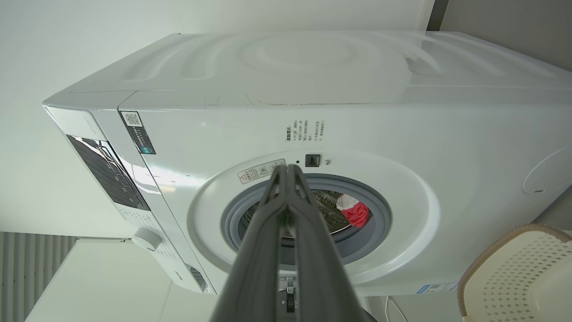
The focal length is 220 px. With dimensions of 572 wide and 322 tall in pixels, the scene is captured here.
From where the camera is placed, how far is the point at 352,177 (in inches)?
14.08

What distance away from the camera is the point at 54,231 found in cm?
137.2

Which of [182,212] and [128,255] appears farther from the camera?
[128,255]

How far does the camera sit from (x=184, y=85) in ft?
1.007

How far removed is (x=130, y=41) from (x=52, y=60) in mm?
324

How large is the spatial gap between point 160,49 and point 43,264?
71.10 inches

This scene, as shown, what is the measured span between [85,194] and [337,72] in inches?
58.20

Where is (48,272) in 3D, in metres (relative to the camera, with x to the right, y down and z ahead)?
(-1.519, 0.735, 1.312)

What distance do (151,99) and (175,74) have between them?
0.297 feet

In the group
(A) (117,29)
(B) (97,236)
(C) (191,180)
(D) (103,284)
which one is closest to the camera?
(C) (191,180)

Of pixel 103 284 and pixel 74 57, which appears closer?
pixel 74 57

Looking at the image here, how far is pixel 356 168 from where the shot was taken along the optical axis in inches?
13.58

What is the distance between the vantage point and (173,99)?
27.3 centimetres

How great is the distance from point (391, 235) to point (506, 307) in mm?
291

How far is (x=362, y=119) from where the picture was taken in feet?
0.874

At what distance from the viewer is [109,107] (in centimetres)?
26.4

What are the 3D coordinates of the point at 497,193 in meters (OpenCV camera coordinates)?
(0.355, 0.059, 0.353)

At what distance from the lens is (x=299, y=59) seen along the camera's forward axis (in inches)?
15.97

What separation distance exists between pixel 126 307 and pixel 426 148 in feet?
5.158

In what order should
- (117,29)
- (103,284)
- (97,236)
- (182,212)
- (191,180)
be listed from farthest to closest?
1. (97,236)
2. (103,284)
3. (117,29)
4. (182,212)
5. (191,180)

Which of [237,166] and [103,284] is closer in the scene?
[237,166]

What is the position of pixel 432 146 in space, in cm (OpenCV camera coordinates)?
(19.8, -1.6, 29.2)

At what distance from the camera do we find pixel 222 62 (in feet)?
1.295
